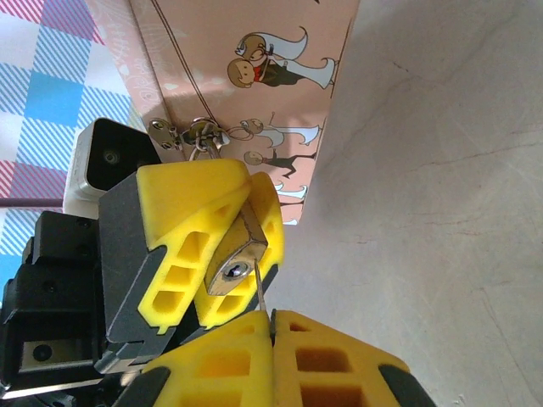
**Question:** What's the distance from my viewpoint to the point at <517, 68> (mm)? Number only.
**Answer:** 143

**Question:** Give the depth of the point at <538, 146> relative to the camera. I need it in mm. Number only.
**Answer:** 131

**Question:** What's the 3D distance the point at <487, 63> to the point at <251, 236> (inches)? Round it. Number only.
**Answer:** 6

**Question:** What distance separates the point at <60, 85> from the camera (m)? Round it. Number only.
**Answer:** 0.64

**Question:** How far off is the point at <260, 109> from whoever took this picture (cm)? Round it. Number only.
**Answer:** 14

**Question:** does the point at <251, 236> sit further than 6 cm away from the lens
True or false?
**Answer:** True.

